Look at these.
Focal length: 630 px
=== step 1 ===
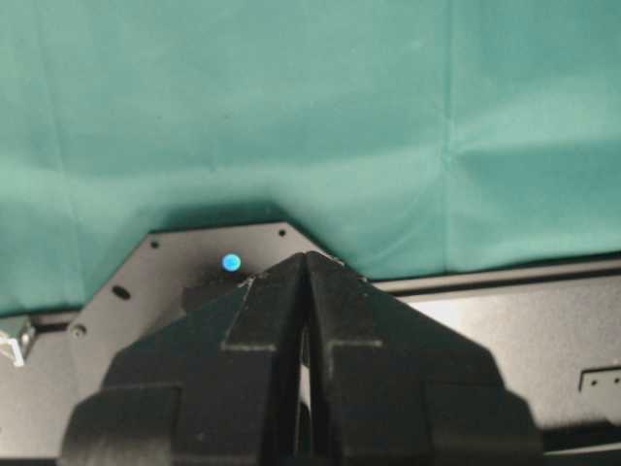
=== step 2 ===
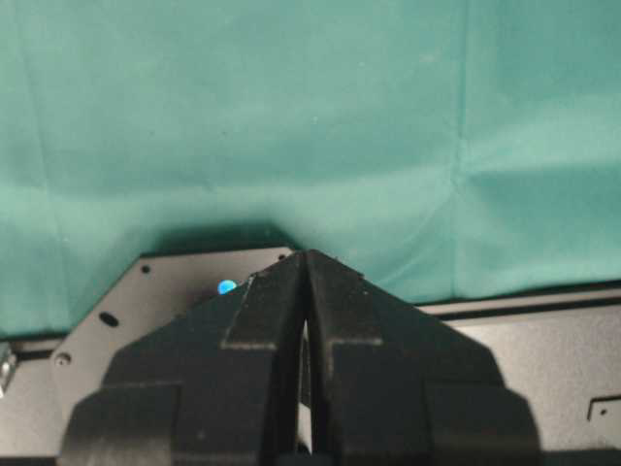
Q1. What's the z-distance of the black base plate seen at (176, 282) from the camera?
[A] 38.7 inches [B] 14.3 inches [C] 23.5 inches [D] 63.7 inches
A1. [B] 14.3 inches

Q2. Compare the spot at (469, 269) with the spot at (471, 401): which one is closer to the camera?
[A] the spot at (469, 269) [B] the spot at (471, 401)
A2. [B] the spot at (471, 401)

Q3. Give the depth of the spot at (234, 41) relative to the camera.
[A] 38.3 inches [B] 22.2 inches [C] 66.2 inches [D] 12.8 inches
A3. [D] 12.8 inches

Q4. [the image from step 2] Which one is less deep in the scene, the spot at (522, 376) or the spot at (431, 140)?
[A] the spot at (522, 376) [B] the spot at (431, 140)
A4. [B] the spot at (431, 140)

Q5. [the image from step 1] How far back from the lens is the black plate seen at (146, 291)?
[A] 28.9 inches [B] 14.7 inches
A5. [B] 14.7 inches

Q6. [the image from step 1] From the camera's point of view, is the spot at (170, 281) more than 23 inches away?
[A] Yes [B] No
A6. [B] No

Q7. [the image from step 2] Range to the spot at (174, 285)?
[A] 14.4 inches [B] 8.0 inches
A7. [A] 14.4 inches

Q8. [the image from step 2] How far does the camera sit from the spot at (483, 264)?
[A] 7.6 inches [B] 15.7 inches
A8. [B] 15.7 inches

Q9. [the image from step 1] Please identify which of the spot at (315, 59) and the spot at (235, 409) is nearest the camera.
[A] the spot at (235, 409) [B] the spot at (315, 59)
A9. [A] the spot at (235, 409)

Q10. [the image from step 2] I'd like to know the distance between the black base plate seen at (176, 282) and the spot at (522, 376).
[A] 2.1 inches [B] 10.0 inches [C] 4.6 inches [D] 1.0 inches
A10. [B] 10.0 inches

